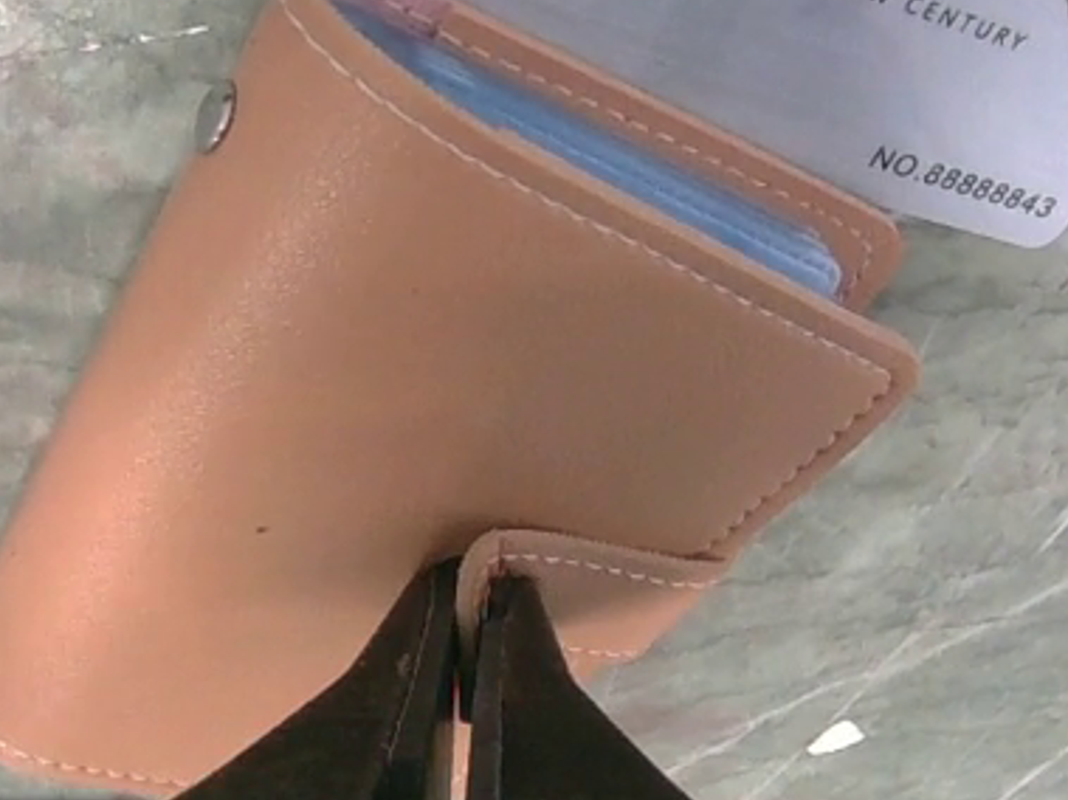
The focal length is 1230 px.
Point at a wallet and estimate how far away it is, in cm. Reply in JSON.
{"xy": [491, 345], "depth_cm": 11.5}
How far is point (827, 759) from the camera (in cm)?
21.3
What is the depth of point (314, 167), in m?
0.10
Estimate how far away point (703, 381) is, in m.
0.12
